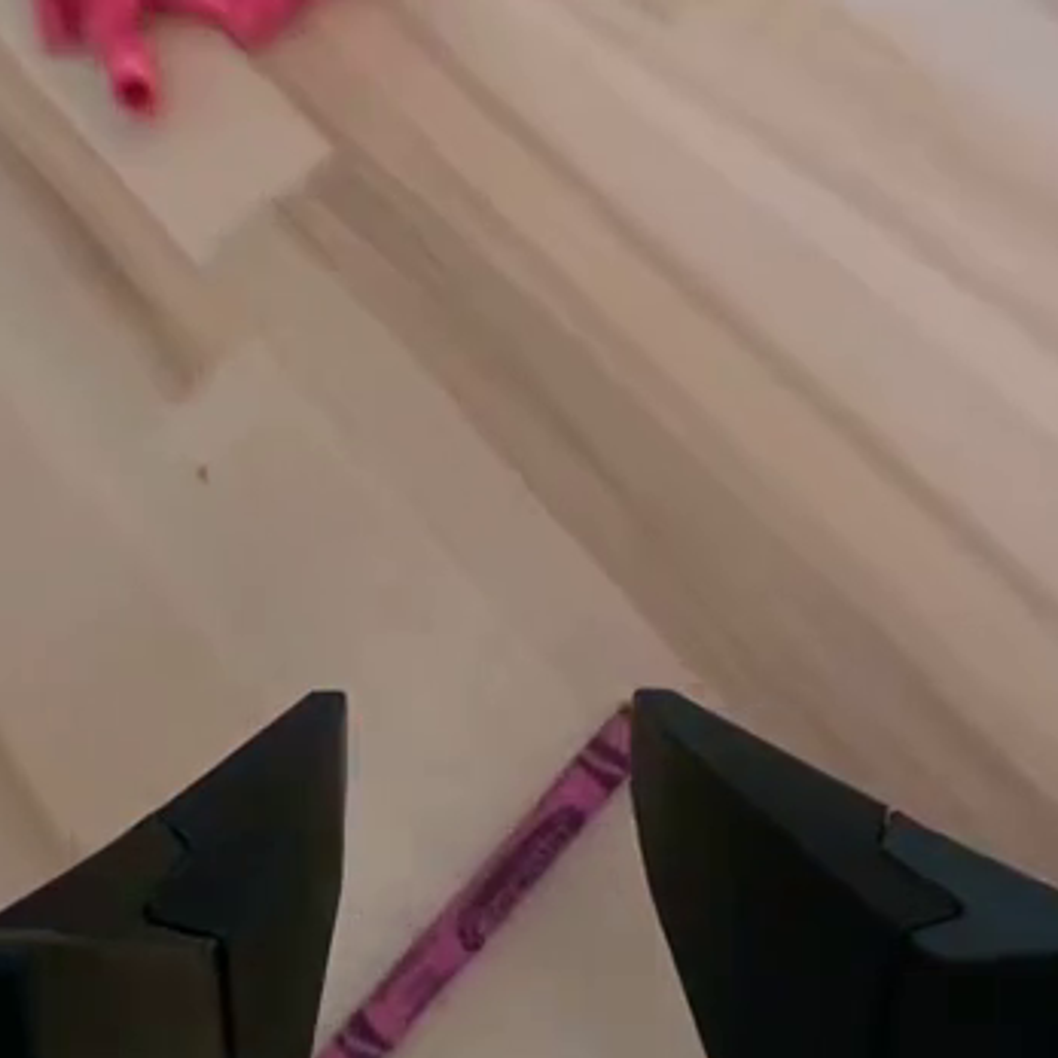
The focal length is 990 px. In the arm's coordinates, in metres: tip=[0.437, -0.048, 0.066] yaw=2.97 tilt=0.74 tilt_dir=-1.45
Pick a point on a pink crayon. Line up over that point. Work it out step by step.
Pink crayon: at (589, 779)
Spot straight below the gripper: (565, 794)
Gap right in the image ≈ 0.005 m
Gap up in the image ≈ 0.002 m
Image right, in the arm's axes = (cos(yaw), sin(yaw)) = (cos(2.97), sin(2.97)) = (-0.985, 0.171)
Image up, in the arm's axes = (-sin(yaw), cos(yaw)) = (-0.171, -0.985)
Move = gap right × image right + gap up × image up = 0.005 × (-0.985, 0.171) + 0.002 × (-0.171, -0.985) = (-0.005, -0.001) m
New position = tip + move = (0.437, -0.048) + (-0.005, -0.001) = (0.432, -0.049) m
Distance to move = √((-0.005)² + (-0.001)²) = 0.005 m
Lined up before moving (within 0.02 m)? 0.005 < 0.02, so yes
